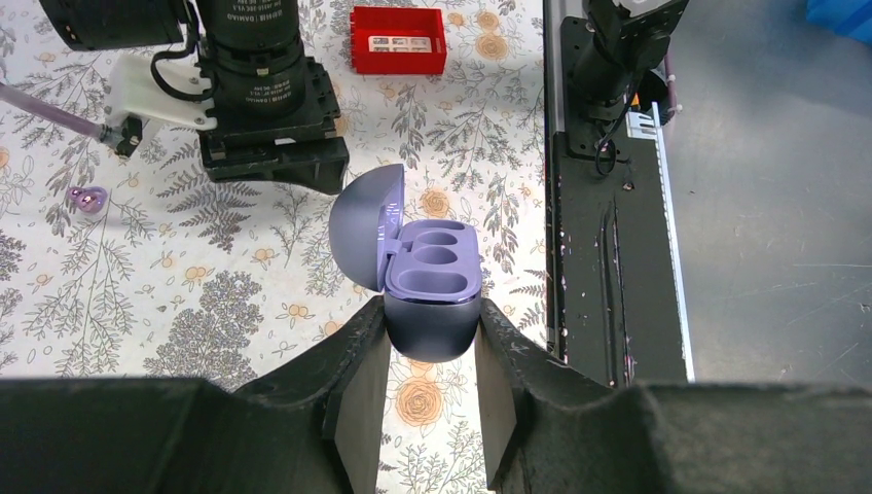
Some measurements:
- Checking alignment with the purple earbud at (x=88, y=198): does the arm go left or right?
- Easy: left.
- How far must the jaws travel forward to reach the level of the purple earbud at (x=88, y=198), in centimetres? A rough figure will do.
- Around 20 cm forward.
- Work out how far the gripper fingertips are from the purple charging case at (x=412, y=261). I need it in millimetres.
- 27 mm from the fingertips.
